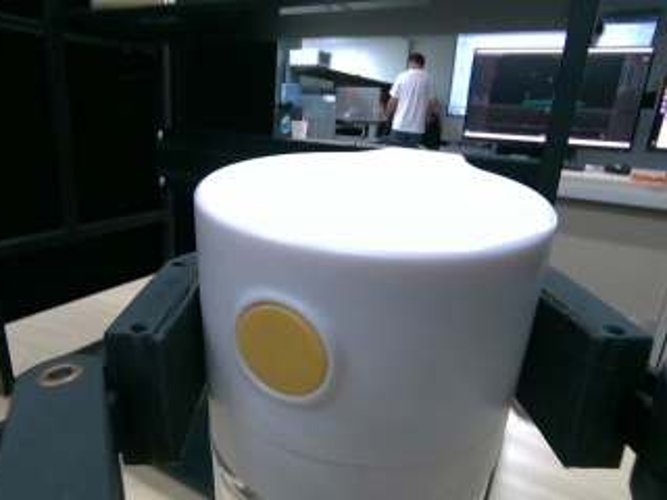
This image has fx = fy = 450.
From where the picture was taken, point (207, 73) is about 5 feet away.
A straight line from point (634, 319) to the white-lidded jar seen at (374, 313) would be 5 feet long.
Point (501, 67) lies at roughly 6 feet from the camera.
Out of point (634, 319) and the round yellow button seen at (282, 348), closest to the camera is the round yellow button seen at (282, 348).
